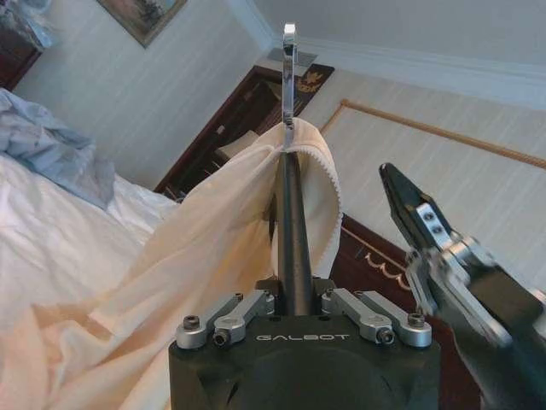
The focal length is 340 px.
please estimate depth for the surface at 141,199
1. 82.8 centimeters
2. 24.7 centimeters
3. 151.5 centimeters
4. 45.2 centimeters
3.
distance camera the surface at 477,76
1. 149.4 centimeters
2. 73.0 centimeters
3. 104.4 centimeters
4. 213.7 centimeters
4.
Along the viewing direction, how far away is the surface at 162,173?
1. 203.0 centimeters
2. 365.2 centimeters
2.
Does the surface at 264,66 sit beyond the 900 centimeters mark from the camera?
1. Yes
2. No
2.
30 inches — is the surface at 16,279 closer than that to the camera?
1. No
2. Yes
2.
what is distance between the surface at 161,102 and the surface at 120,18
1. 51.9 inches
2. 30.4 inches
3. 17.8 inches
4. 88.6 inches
2.
